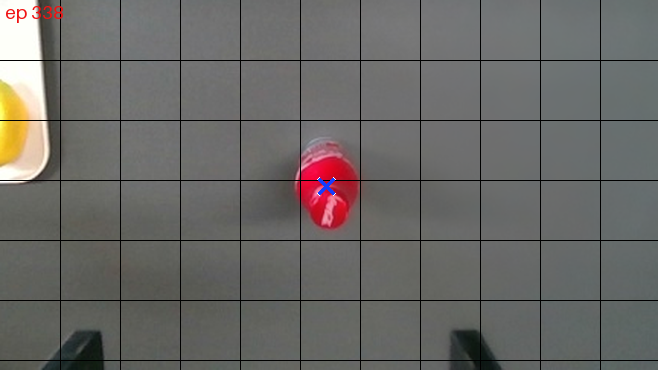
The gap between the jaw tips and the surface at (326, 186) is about 26.2 cm.
